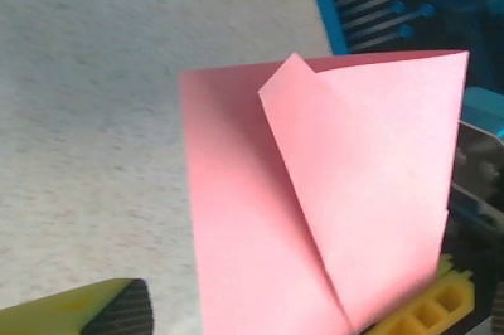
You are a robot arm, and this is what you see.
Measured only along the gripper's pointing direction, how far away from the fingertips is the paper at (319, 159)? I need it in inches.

2.1 inches.

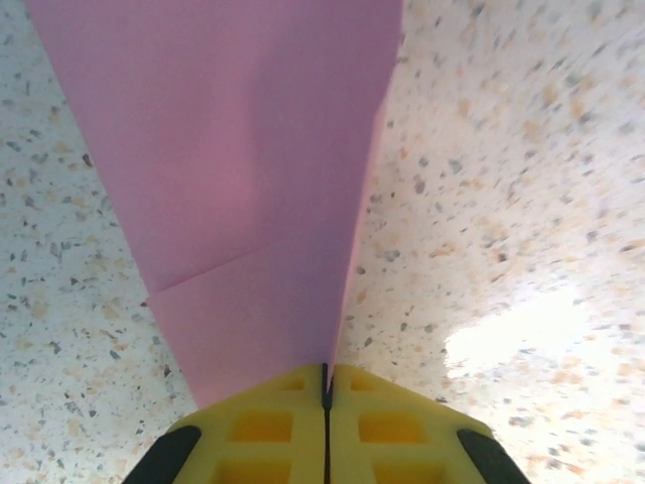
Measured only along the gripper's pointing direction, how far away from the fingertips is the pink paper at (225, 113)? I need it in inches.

1.3 inches.

